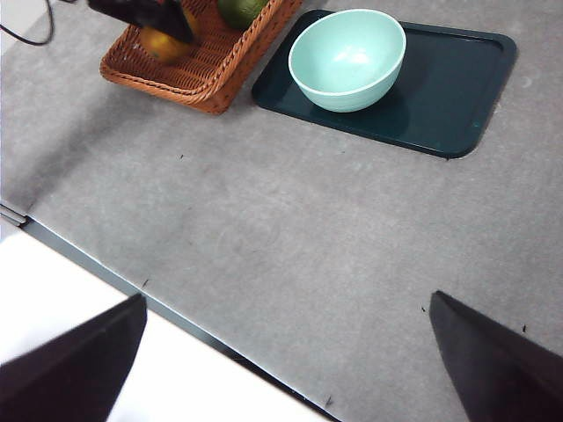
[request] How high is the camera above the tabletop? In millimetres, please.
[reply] 350 mm
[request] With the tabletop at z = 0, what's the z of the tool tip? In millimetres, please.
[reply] 231 mm
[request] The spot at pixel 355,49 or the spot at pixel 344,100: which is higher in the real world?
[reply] the spot at pixel 344,100
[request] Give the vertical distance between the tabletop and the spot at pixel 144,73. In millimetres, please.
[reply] 18 mm
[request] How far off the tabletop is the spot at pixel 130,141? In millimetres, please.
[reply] 0 mm
